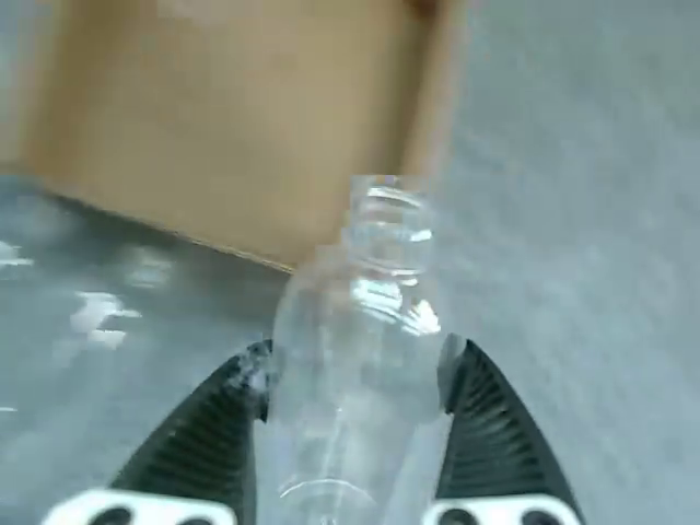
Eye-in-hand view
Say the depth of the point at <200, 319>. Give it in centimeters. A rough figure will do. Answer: 22 centimeters
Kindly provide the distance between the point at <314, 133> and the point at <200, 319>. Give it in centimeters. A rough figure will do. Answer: 10 centimeters
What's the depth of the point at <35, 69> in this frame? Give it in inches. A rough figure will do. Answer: 8 inches
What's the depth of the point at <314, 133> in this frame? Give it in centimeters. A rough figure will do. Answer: 23 centimeters
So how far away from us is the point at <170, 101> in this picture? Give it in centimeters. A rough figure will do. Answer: 23 centimeters
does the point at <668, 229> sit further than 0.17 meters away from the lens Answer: yes
